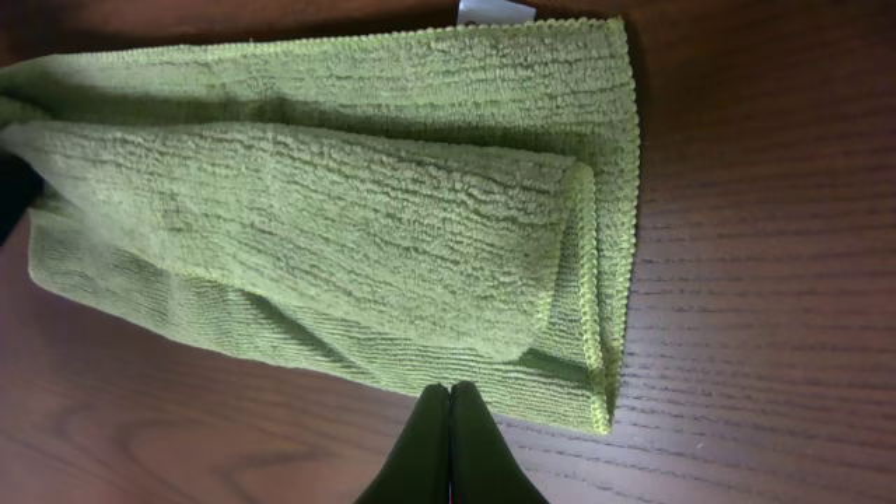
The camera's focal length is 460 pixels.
Checking: how far is the green cloth at x=338, y=205 from my camera right now? (in cm) No need to be exact. Write numbers in words. -> Fourteen centimetres
Should the arm shift up or down, in the image from its camera, to be aimed at the green cloth at x=338, y=205? -> Up
From the jaws, how far left or right is the green cloth at x=338, y=205? (in cm) No need to be exact. Write numbers in words. -> Left three centimetres
